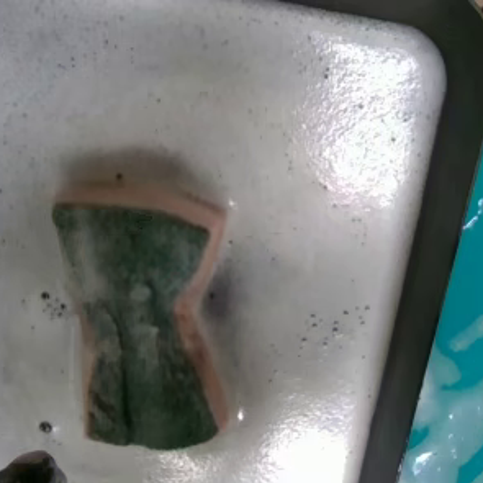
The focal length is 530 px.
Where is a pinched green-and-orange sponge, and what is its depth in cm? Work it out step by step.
Position in the image: (143, 320)
Edge pixels: (138, 184), (141, 445)
Size in the image = √((141 - 138)² + (445 - 184)²) = 261 px
Real size ≈ 9.2 cm
Distance from the camera = focal length · real size / size in the image = 530 · 9.2 / 261 = 18.7 cm
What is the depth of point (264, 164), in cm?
18.5
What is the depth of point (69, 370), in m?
0.20
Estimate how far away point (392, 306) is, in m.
0.20
